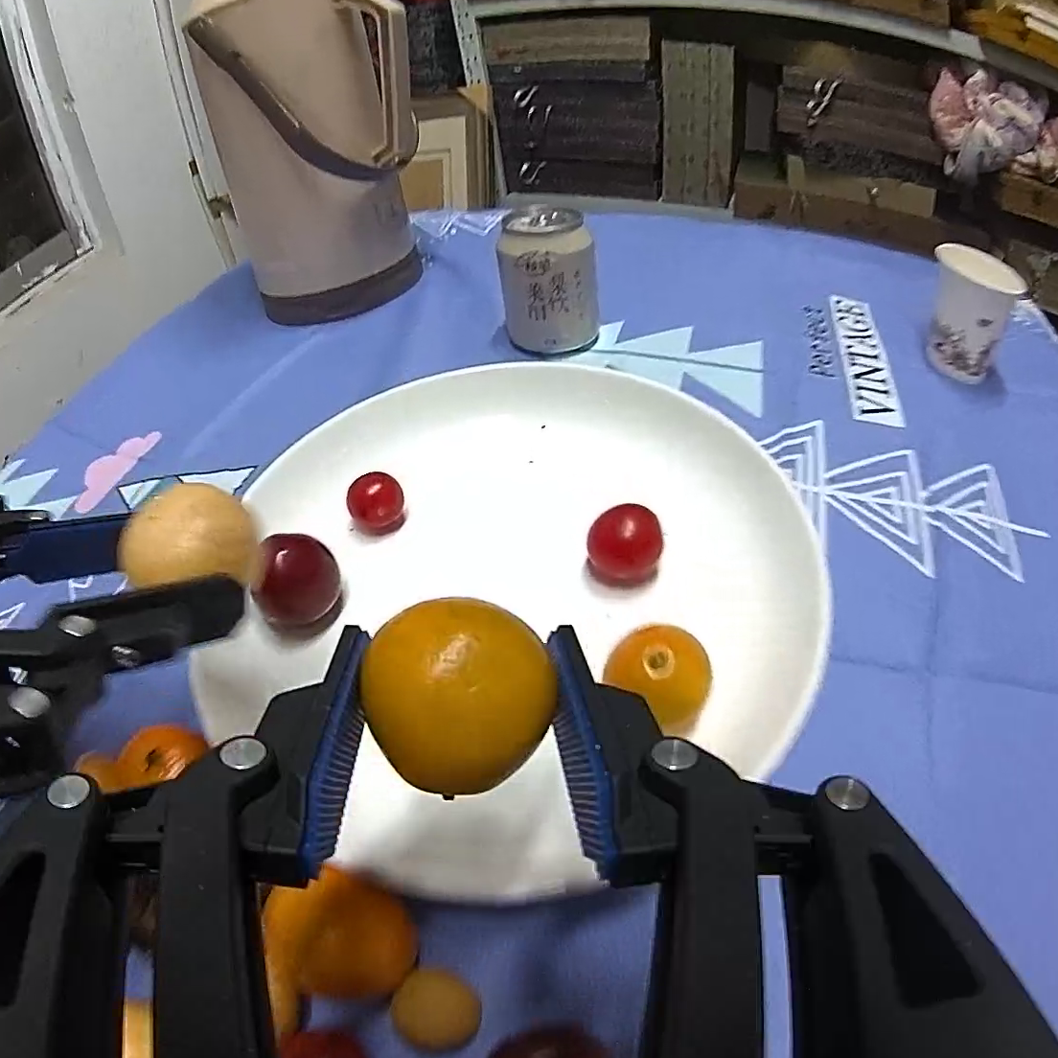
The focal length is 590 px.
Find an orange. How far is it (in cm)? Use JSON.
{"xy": [461, 692], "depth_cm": 9.7}
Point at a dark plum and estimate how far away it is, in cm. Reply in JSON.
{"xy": [295, 579], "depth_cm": 22.8}
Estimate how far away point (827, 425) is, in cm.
29.2
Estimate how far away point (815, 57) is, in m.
0.790
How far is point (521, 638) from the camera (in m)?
0.108
